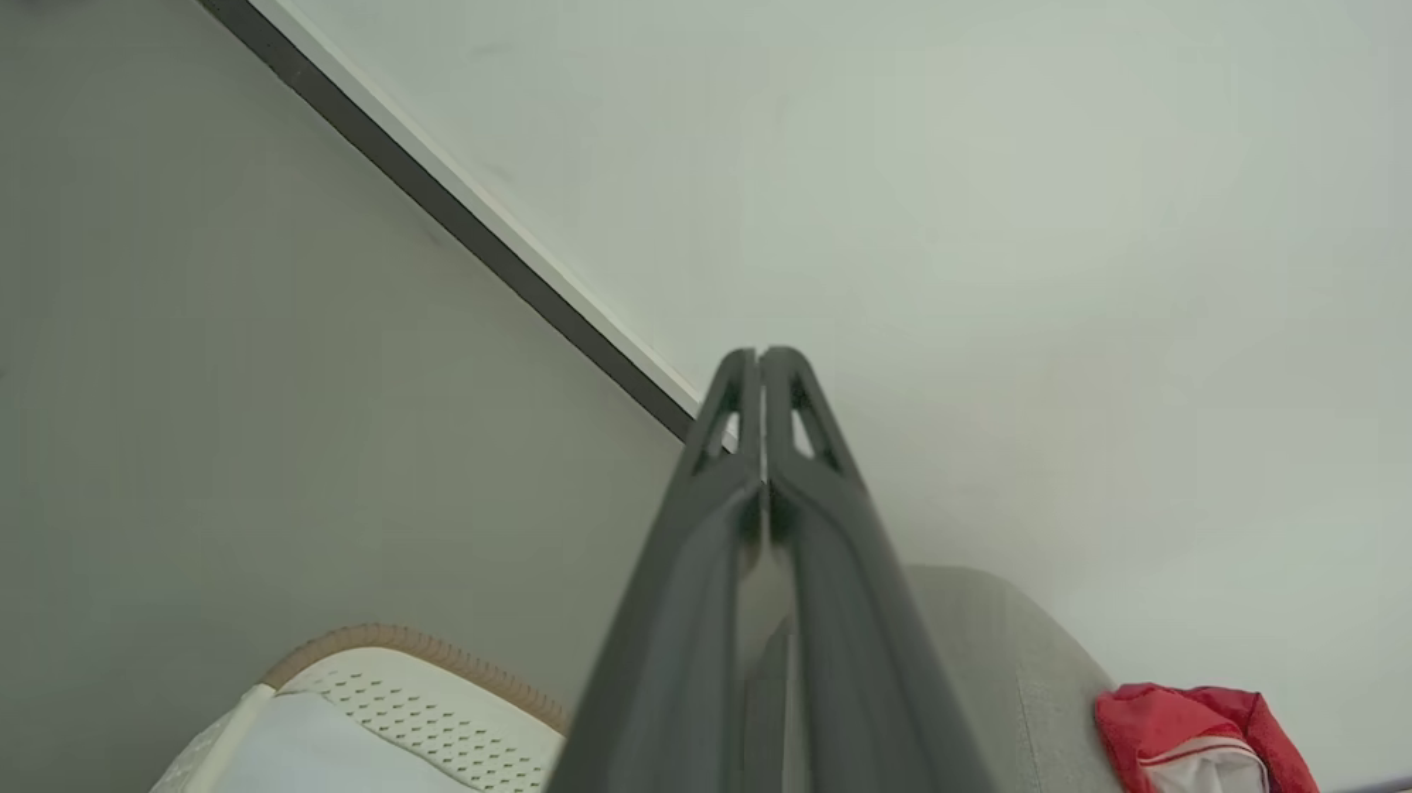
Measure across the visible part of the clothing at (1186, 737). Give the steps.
Real span ≈ 14.6 cm
Edges: (1100, 737), (1286, 737)
Apparent span = 1286 - 1100 = 186 px
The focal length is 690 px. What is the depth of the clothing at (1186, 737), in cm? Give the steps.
Depth = focal length · real span / apparent span = 690 · 14.6 / 186 = 54.2 cm
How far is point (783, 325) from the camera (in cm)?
79.0
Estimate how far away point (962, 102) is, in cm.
62.5
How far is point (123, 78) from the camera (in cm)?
53.4
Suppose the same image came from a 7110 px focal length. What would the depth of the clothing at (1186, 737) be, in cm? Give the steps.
Depth = focal length · real span / apparent span = 7110 · 14.6 / 186 = 558.1 cm
